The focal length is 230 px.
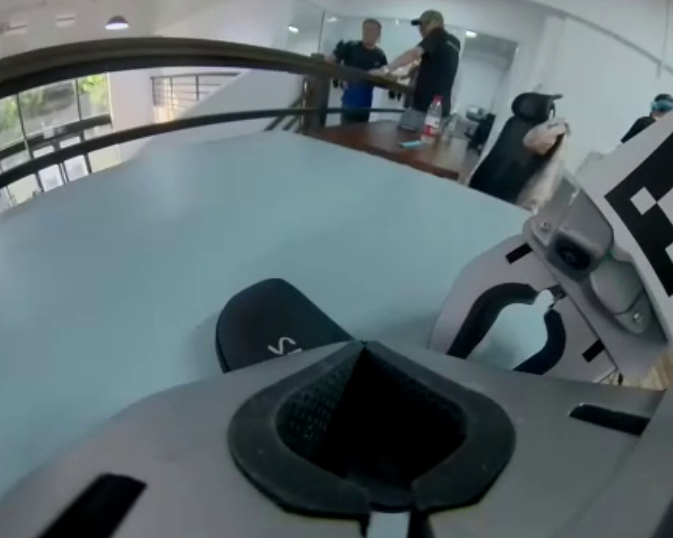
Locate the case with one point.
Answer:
(275, 325)

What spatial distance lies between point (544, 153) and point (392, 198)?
0.873 metres

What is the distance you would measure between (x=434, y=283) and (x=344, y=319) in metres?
0.111

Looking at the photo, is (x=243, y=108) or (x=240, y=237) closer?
(x=240, y=237)

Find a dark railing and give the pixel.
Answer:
[89, 66]

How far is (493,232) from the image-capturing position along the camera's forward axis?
0.338 meters

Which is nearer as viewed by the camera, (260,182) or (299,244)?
(299,244)

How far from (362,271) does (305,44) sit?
208.36 inches

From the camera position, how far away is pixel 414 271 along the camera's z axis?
26.1cm

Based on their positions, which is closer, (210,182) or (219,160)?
(210,182)

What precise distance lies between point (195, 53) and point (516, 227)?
876 mm

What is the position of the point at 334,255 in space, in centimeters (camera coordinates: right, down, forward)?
(-0.2, -1.5, 26.7)

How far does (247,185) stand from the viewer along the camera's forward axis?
0.369 metres

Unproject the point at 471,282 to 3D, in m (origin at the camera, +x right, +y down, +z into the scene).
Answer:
(0.079, 0.010, 0.127)

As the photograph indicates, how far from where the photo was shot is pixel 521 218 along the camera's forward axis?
1.275 feet

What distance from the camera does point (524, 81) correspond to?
2063 millimetres

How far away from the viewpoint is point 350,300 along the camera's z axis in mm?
224

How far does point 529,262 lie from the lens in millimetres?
104

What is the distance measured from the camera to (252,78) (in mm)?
1898
